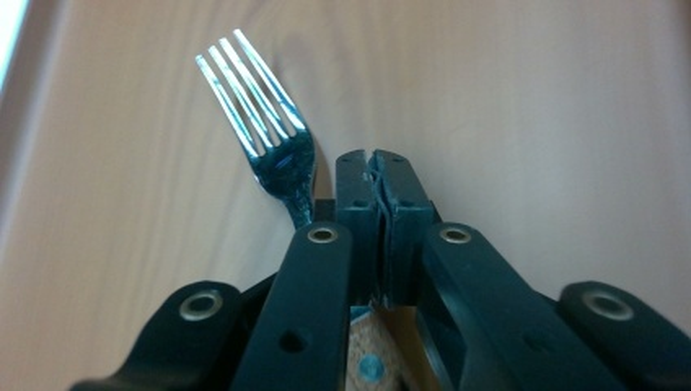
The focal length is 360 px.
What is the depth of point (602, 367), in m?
0.047
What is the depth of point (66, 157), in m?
0.155
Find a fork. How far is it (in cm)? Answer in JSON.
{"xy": [281, 160], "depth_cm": 10.7}
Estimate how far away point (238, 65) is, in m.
0.140
